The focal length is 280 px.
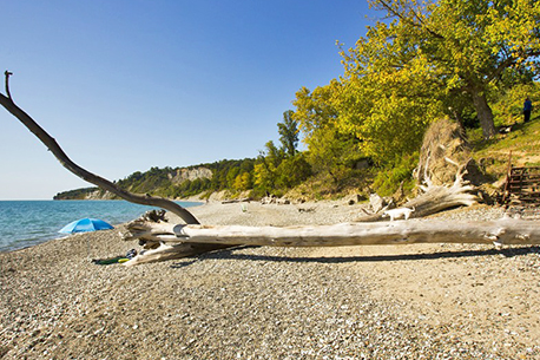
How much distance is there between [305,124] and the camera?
43.7 metres

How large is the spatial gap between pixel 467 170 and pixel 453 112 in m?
11.5

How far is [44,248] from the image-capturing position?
18185 mm

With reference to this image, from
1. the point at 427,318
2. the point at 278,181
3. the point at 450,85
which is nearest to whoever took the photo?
the point at 427,318

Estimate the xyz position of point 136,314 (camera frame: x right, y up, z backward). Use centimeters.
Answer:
(-290, -294, -582)

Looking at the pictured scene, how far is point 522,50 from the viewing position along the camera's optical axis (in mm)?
16641

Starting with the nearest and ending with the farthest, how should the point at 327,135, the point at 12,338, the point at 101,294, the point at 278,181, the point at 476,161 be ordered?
the point at 12,338
the point at 101,294
the point at 476,161
the point at 327,135
the point at 278,181

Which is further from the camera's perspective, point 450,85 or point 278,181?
point 278,181

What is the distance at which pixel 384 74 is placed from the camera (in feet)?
68.9

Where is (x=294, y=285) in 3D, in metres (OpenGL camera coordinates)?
(0.62, -2.71, -6.84)

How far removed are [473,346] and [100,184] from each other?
423 inches

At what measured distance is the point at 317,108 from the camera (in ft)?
142

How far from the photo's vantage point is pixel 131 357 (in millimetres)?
4381

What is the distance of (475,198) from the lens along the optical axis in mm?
12551

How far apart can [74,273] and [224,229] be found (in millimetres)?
6931

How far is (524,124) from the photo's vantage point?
19.2 meters

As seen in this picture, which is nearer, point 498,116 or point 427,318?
point 427,318

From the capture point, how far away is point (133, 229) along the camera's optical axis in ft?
34.6

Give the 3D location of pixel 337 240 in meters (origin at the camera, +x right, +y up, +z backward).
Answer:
(2.03, -1.83, -8.08)

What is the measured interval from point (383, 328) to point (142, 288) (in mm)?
6134

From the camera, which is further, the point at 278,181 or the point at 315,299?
the point at 278,181

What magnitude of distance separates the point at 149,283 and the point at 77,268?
6708 millimetres

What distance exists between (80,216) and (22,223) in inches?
691
